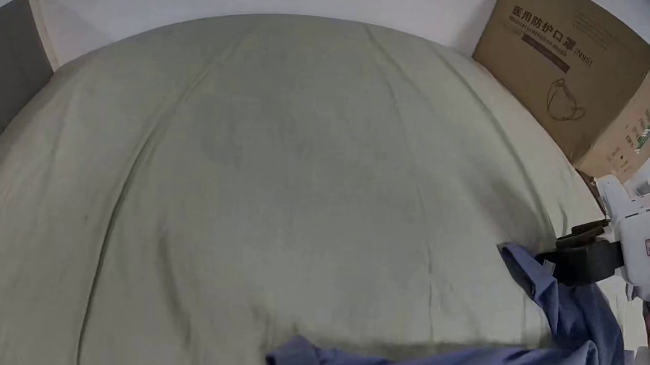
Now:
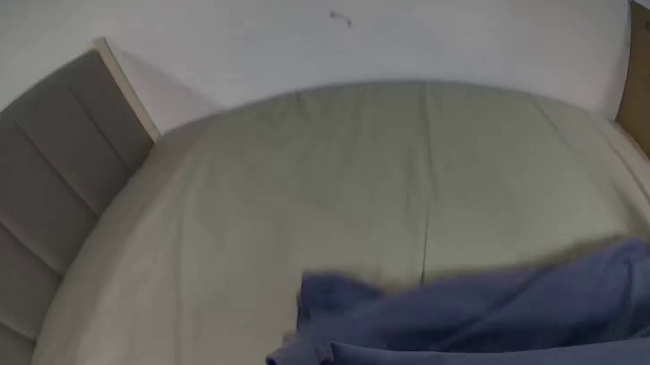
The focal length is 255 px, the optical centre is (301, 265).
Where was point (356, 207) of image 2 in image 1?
[177, 64]
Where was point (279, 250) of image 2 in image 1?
[126, 87]
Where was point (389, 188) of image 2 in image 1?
[201, 56]
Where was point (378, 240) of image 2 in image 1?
[183, 72]
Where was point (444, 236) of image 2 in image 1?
[224, 67]
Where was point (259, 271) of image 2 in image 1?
[113, 96]
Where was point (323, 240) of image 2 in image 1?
[152, 78]
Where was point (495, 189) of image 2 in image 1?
[276, 51]
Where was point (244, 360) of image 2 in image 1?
[93, 127]
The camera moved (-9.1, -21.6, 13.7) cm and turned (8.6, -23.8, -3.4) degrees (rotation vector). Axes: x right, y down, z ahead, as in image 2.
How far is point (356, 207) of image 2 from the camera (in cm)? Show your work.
Match in image 1: (177, 64)
Lens distortion: too large to triangulate
Estimated depth ~ 24.7 cm
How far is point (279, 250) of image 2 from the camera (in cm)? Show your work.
Match in image 1: (126, 87)
Lens distortion: too large to triangulate
Estimated depth ~ 23.9 cm
